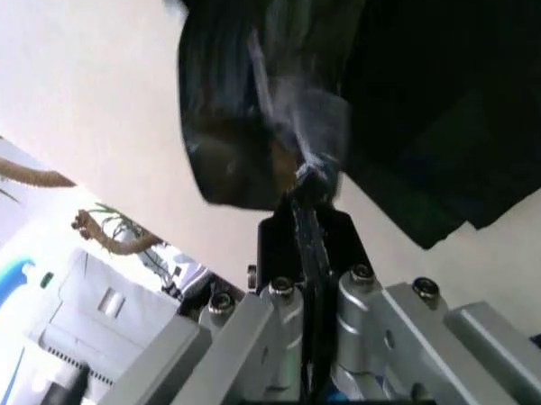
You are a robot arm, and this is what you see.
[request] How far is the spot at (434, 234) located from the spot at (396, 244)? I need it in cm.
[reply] Roughly 12.9 cm.
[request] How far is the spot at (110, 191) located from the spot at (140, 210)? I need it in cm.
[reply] Roughly 6.7 cm.
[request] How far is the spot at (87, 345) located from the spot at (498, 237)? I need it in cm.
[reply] Roughly 114.0 cm.
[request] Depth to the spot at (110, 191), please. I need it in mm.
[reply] Roughly 601 mm.
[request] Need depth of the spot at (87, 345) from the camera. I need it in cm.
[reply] Roughly 96.6 cm.
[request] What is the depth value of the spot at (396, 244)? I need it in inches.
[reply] Roughly 18.4 in.
